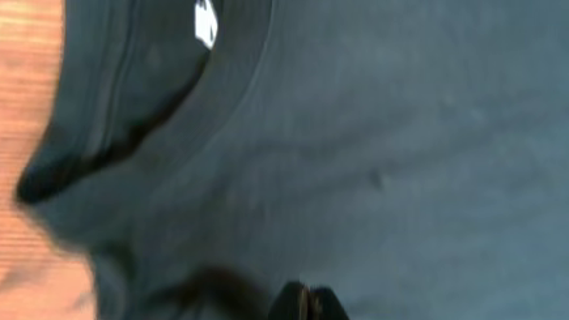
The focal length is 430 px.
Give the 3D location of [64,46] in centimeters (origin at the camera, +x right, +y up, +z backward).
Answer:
(-7.7, 4.0, -15.3)

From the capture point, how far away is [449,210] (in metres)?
0.18

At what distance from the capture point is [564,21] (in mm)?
153

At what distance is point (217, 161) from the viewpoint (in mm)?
170

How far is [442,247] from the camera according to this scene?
187 mm

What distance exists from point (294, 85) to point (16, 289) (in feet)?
0.48

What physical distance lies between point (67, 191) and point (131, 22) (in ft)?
0.23

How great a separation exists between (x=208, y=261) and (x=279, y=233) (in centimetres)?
3.3

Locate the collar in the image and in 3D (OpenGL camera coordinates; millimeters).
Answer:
(245,60), at (-14, 36, -156)

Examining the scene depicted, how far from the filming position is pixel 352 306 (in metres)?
0.20

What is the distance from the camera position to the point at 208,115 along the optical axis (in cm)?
16.3

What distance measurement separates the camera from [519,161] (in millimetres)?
173

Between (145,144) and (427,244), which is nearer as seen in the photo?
(145,144)

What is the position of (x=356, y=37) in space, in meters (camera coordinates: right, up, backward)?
(0.026, 0.045, -0.154)

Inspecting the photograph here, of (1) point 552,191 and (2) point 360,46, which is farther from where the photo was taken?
(1) point 552,191

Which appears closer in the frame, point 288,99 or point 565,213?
point 288,99

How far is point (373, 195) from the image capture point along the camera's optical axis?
177 mm

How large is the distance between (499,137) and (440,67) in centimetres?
4.1
